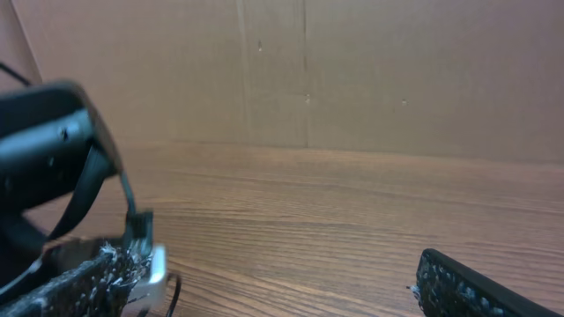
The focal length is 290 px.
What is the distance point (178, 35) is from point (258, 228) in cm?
50.3

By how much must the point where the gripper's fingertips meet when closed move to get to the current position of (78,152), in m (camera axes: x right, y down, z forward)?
(-0.114, -0.037, 0.066)

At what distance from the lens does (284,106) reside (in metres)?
0.646

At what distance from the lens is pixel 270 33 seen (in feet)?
1.943

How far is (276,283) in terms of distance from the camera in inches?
12.60

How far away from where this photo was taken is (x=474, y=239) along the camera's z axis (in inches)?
14.15

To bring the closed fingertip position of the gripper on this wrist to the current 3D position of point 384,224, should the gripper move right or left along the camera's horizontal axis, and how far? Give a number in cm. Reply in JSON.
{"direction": "right", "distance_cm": 14.8}

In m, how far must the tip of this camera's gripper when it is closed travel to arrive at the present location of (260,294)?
0.243

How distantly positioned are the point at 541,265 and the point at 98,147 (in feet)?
1.456

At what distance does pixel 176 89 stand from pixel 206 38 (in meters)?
0.159

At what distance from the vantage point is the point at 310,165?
0.580 m

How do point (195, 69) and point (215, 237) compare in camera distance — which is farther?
point (195, 69)

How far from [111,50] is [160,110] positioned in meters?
0.196

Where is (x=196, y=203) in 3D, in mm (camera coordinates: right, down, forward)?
(-141, 79, 484)

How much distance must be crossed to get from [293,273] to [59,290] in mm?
294

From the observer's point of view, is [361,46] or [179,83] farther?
[179,83]

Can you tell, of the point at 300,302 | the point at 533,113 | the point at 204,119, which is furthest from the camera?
the point at 204,119

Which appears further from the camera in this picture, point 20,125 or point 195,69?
point 195,69

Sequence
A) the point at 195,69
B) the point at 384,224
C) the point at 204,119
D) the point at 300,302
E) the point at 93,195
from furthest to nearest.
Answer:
1. the point at 204,119
2. the point at 195,69
3. the point at 384,224
4. the point at 300,302
5. the point at 93,195

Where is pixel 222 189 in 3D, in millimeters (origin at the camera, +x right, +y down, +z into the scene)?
(-104, 59, 521)

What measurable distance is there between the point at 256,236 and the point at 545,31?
21.66 inches

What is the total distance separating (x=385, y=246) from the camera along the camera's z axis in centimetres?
35.8

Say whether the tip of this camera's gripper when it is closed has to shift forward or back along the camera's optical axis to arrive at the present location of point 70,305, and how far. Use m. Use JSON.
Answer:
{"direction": "back", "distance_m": 0.031}

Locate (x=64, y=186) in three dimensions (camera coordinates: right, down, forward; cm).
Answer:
(-12.5, 1.7, 16.4)

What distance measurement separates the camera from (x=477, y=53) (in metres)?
0.490

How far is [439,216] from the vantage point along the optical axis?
404 mm

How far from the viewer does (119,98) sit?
79.6 centimetres
